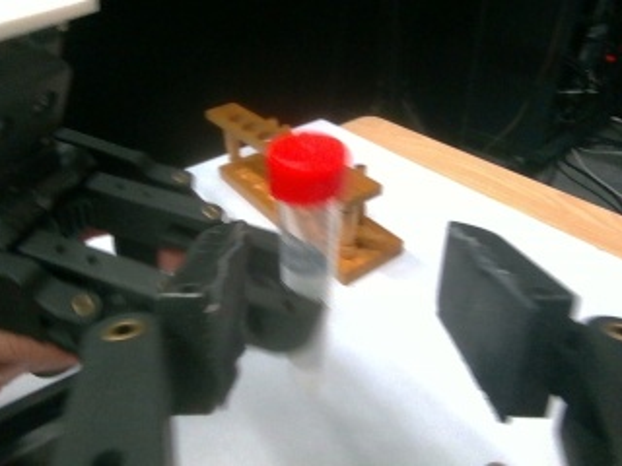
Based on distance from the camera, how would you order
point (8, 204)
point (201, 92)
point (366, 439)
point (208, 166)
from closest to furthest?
point (8, 204)
point (366, 439)
point (208, 166)
point (201, 92)

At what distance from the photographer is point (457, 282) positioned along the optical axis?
90 millimetres

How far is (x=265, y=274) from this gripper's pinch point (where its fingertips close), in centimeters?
3.9

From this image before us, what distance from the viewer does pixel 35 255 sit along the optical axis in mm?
113

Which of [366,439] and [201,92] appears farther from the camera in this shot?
[201,92]

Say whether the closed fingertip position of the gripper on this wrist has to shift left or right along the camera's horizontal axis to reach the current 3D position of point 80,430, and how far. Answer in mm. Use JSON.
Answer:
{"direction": "left", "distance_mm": 34}

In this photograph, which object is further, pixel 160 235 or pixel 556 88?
pixel 556 88

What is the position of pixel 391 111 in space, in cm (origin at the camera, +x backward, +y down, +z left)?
(-159.6, -45.8, -30.2)

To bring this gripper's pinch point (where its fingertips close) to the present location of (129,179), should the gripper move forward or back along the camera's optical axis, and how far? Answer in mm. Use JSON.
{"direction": "forward", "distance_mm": 48}

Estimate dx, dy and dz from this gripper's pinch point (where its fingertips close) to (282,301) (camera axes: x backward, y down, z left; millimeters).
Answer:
(-15, 15, 15)

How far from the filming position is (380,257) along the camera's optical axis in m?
0.363

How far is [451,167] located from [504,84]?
40.60 inches

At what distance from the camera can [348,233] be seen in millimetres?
345

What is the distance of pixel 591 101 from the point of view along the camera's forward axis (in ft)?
5.359

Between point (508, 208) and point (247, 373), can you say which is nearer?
point (247, 373)

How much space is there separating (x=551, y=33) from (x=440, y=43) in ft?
1.074

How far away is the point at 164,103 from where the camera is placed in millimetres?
1050

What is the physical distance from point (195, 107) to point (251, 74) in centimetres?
21.0

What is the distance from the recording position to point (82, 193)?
14.9 centimetres

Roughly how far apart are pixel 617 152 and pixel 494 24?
85.7 centimetres

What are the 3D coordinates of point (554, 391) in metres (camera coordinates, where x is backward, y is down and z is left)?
(-0.072, 0.027, -0.041)

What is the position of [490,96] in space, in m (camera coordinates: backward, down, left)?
(-1.416, -0.458, -0.599)

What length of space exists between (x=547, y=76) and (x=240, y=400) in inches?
57.08

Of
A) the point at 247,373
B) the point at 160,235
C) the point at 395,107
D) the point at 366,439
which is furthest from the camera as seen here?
the point at 395,107

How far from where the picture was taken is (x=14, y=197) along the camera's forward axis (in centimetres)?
12.7

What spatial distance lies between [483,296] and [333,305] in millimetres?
261

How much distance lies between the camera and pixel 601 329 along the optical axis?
0.064 metres
